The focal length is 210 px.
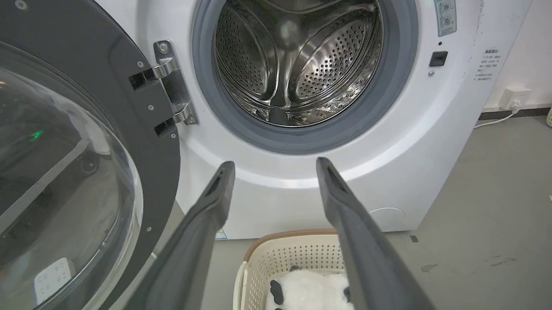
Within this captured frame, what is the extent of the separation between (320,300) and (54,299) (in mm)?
401

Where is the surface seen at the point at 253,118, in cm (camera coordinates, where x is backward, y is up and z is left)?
(-46.6, 6.9, 4.4)

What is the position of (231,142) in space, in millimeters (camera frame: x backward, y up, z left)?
(-416, 15, 83)

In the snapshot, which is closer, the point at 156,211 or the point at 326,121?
the point at 156,211

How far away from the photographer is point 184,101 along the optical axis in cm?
35.8

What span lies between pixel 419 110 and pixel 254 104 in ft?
1.083

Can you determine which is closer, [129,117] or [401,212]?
[129,117]

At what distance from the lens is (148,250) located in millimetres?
340

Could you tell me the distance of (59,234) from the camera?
25.2 cm

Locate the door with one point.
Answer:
(73, 164)

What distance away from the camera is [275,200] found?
0.490 metres

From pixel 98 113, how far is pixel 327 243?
1.587 feet

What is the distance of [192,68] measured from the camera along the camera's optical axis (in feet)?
1.089

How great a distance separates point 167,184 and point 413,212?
0.559 m

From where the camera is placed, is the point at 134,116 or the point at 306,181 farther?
the point at 306,181

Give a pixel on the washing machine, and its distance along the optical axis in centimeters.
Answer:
(413,141), 38.2 centimeters

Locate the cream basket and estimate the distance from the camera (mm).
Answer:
(284, 256), 509 mm

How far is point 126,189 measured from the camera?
0.273 m

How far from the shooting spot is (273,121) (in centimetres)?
51.0

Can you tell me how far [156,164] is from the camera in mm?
320

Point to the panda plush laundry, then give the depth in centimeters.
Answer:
(308, 290), 39.8 centimeters
